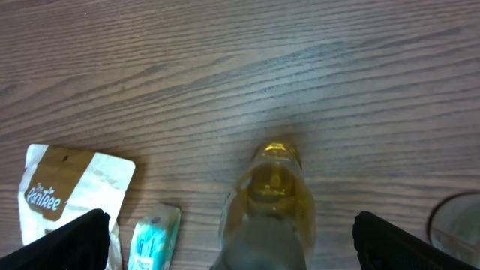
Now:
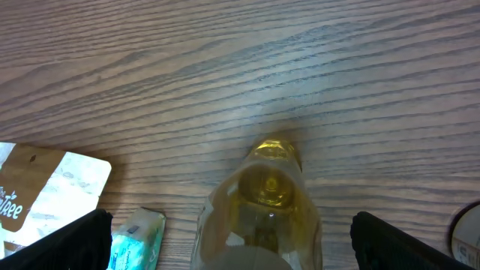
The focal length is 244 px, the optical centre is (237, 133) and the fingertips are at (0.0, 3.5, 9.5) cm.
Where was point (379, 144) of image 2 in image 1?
[368, 147]
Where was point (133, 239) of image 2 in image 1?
[157, 228]
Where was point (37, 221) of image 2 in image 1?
[73, 212]
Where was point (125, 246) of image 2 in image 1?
[150, 233]
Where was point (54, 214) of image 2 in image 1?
[88, 206]
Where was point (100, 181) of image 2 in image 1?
[126, 178]
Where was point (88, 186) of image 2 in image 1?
[116, 182]
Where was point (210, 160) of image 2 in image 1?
[221, 160]
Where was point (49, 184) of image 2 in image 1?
[82, 180]
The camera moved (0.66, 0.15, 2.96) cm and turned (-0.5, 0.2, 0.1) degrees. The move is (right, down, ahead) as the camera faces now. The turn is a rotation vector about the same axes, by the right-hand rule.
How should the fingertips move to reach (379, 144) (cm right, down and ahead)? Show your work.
In image 1: (368, 147)
Lens distortion: small, but there's too little parallax to triangulate reliably
Depth by eye ≈ 18.4 cm
Right of the camera = (x − centre x) × depth / focal length = (379 − 237) × 18.4 / 244 = 10.7 cm
Down from the camera = (y − centre y) × depth / focal length = (144 − 133) × 18.4 / 244 = 0.8 cm
From the fingertips = (right, down, depth) − fingertips = (10.7, 0.8, 18.4) − (0.0, 3.5, 9.5) = (10.7, -2.7, 8.9) cm
Between the fingers? no
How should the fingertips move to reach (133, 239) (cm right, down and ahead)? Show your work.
In image 1: (157, 228)
Lens distortion: small
Corrected for the turn = (157, 228) rotated by (0.5, -0.2, -0.1) degrees = (156, 226)
Parallax in x = 156 − 133 = 23 px
Pixels from centre = 156 − 237 = -81 px
Depth = (focal length × move right − pixels from centre × move ahead) / parallax = (244 × 0.66 − (-81) × 2.96) / 23 = (161.04 − (-239.76)) / 23 = 400.8 / 23 = 17.4 cm
Right of the camera = (x − centre x) × depth / focal length = (133 − 237) × 17.4 / 244 = -7.4 cm
Down from the camera = (y − centre y) × depth / focal length = (239 − 133) × 17.4 / 244 = 7.6 cm
From the fingertips = (right, down, depth) − fingertips = (-7.4, 7.6, 17.4) − (0.0, 3.5, 9.5) = (-7.4, 4.1, 7.9) cm
Between the fingers? no
